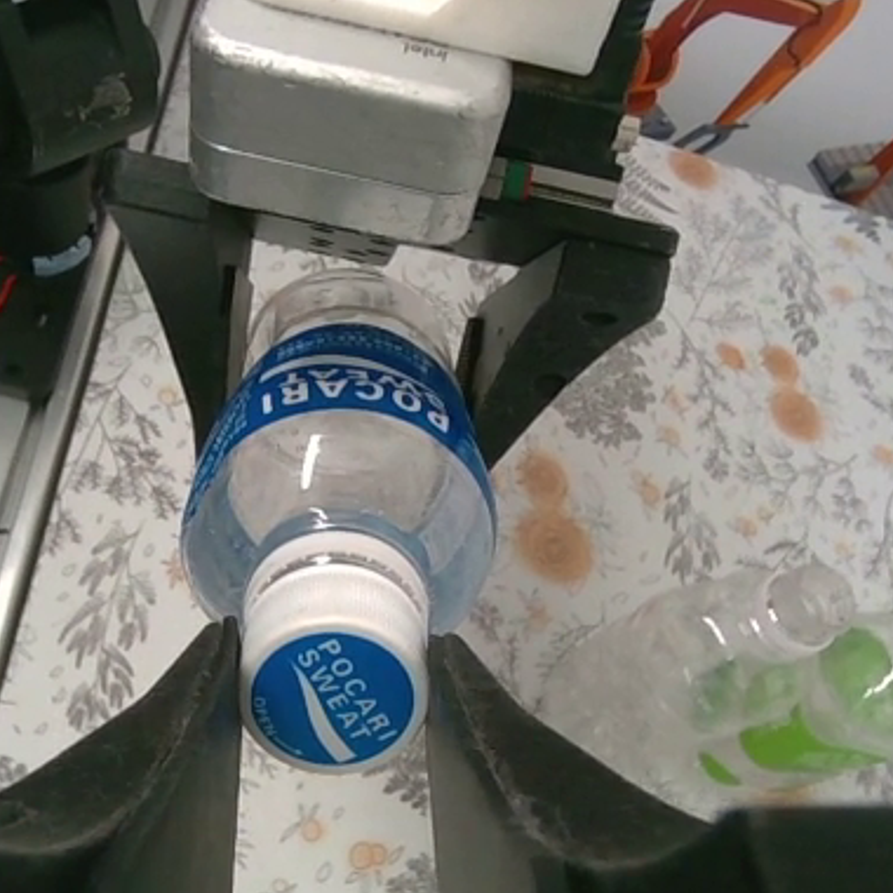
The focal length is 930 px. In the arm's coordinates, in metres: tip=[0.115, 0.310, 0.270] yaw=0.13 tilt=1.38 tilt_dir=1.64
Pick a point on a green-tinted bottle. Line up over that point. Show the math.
Green-tinted bottle: pixel (816, 710)
Where the gripper would land: (339, 653)
Offset right in the image ≈ 0.242 m
Offset up in the image ≈ 0.061 m (measured parallel to the ground, though from here the point appears below the landing spot)
Image right, in the arm's axes = (cos(yaw), sin(yaw)) = (cos(0.13), sin(0.13)) = (0.992, 0.130)
Image up, in the arm's axes = (-sin(yaw), cos(yaw)) = (-0.130, 0.992)
Move = offset right · image right + offset up · image up = 0.242 · (0.992, 0.130) + 0.061 · (-0.130, 0.992) = (0.232, 0.092) m
Goal = tip + move = (0.115, 0.310) + (0.232, 0.092) = (0.347, 0.402) m
Length of the move = √(0.232² + 0.092²) = 0.250 m
Lined up to begin with (within 0.02 m)? 0.250 ≥ 0.02, so no
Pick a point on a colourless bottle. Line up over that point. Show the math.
Colourless bottle: pixel (680, 656)
Where the gripper would land: (339, 653)
Offset right in the image ≈ 0.179 m
Offset up in the image ≈ 0.076 m
Image right, in the arm's axes = (cos(yaw), sin(yaw)) = (cos(0.13), sin(0.13)) = (0.992, 0.130)
Image up, in the arm's axes = (-sin(yaw), cos(yaw)) = (-0.130, 0.992)
Move = offset right · image right + offset up · image up = 0.179 · (0.992, 0.130) + 0.076 · (-0.130, 0.992) = (0.168, 0.099) m
Goal = tip + move = (0.115, 0.310) + (0.168, 0.099) = (0.283, 0.409) m
Length of the move = √(0.168² + 0.099²) = 0.195 m
Lined up to begin with (within 0.02 m)? 0.195 ≥ 0.02, so no
